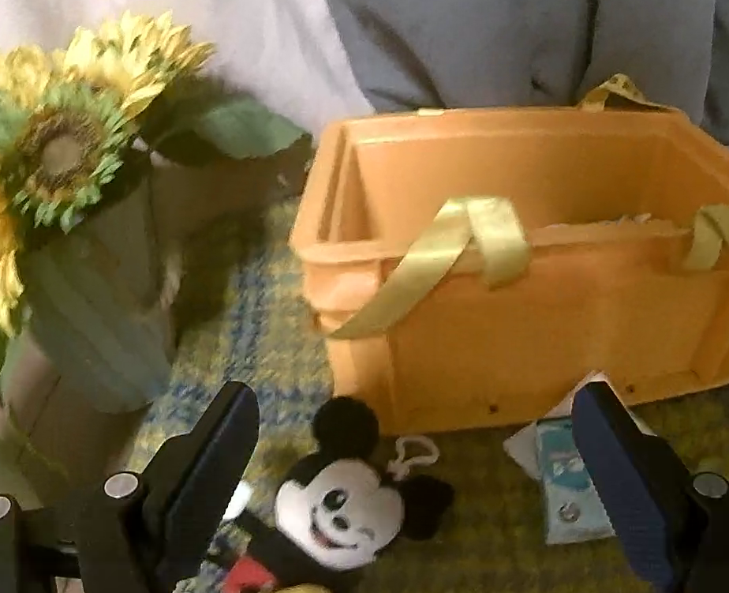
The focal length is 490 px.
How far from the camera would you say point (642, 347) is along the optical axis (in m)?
0.264

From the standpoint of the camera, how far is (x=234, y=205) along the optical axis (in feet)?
1.445

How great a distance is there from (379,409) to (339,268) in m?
0.111

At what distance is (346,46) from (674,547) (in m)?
0.443

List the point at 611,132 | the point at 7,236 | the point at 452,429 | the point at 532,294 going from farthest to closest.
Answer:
the point at 611,132, the point at 452,429, the point at 532,294, the point at 7,236

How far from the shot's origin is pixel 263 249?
43.2 centimetres

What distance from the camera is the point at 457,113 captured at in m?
0.347

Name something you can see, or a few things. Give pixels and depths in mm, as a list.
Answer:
- sunflower vase (106, 308): 276 mm
- orange plastic crate (538, 290): 224 mm
- mouse plush toy (317, 529): 210 mm

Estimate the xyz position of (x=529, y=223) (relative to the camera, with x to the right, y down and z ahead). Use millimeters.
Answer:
(139, -61, 390)

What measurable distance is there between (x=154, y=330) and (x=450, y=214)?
226mm

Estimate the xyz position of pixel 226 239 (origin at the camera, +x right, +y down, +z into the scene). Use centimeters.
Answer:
(-12.9, -5.1, 43.4)

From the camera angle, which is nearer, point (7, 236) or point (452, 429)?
point (7, 236)

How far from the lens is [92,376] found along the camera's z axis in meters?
0.308

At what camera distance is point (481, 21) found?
0.990 feet

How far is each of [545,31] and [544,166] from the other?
0.110m

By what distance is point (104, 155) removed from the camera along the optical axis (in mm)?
186

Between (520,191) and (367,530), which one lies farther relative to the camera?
(520,191)

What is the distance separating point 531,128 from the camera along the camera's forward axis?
1.124 feet
